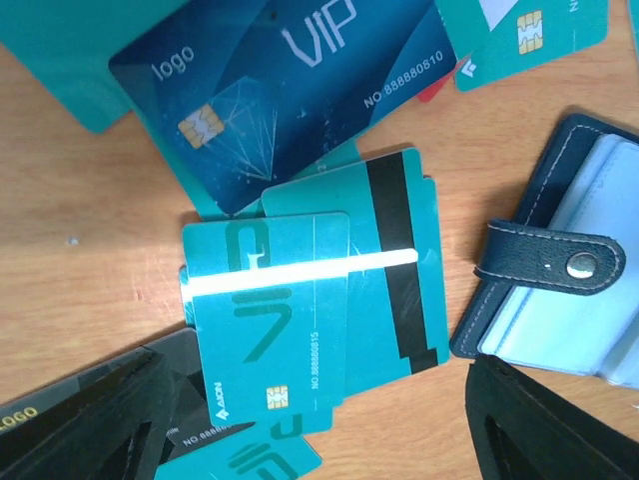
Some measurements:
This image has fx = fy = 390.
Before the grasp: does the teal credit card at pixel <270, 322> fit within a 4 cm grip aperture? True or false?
false
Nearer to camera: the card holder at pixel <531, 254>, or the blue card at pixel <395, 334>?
the card holder
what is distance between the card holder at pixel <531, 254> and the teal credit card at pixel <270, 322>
around 9.4 cm
